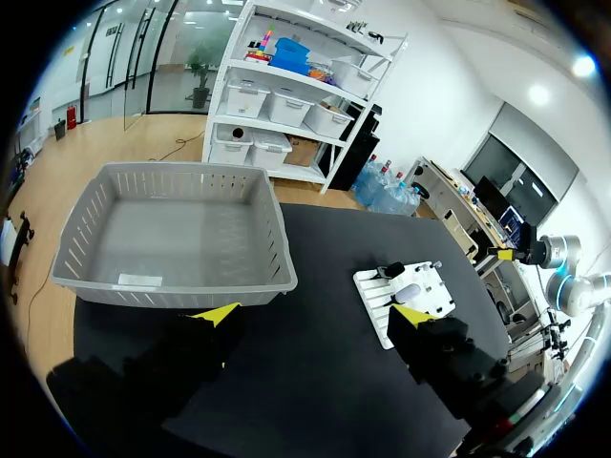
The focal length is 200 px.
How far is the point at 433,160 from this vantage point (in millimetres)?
2459

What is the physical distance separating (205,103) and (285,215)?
3065 millimetres

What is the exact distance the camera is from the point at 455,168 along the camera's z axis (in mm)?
2465

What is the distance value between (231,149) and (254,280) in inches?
54.35

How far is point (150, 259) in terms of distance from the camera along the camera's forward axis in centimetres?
23.1

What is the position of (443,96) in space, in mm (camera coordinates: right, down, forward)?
(1582, -1677, 1660)

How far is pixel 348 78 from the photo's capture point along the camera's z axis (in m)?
1.13

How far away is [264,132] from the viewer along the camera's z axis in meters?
1.54

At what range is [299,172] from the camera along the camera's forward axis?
177.0cm

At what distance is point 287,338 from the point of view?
0.24m

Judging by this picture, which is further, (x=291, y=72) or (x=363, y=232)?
(x=291, y=72)

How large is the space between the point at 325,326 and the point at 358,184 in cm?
204.3

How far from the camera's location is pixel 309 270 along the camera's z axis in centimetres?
34.2

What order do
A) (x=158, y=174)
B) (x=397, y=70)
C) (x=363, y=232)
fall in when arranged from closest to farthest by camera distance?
(x=158, y=174)
(x=363, y=232)
(x=397, y=70)

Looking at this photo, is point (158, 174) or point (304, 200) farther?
point (304, 200)

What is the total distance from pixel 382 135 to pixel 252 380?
7.758ft

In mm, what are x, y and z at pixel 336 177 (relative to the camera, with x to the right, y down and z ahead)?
(224, -570, 2018)

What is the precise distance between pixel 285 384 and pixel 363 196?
81.70 inches

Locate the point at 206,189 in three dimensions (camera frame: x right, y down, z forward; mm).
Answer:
(-206, -83, 337)

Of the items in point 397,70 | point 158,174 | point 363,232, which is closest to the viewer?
point 158,174

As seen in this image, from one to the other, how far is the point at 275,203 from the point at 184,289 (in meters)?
0.18

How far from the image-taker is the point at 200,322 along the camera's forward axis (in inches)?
2.82

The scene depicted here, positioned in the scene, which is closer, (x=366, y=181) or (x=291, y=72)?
(x=291, y=72)
